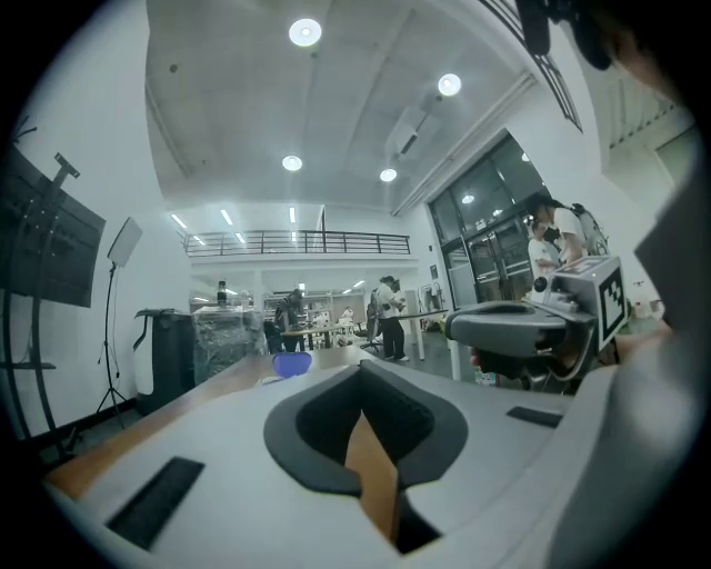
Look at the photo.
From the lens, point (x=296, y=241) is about 16 feet away.
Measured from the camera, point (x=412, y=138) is 10 feet away.
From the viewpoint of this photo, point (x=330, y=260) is 15 feet away.
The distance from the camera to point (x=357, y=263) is 16 feet.
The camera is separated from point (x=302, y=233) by 17 feet.
